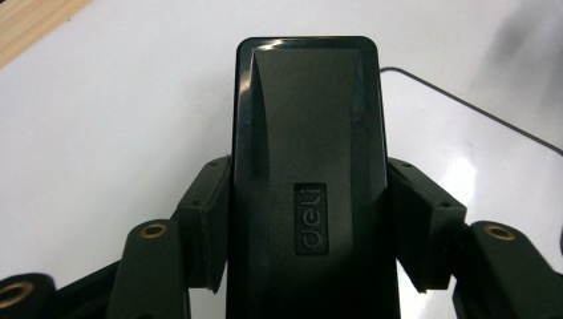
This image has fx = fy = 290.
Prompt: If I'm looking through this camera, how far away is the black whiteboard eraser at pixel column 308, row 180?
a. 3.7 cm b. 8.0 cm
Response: b.

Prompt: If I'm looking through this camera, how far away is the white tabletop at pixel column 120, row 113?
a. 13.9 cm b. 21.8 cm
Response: b.

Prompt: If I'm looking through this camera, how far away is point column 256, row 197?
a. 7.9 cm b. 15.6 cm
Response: a.

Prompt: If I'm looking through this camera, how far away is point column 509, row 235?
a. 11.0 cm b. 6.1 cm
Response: b.

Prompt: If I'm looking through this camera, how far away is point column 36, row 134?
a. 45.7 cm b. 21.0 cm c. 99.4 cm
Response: b.

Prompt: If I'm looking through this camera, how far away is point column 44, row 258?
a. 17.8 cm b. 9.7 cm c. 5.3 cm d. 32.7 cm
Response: a.

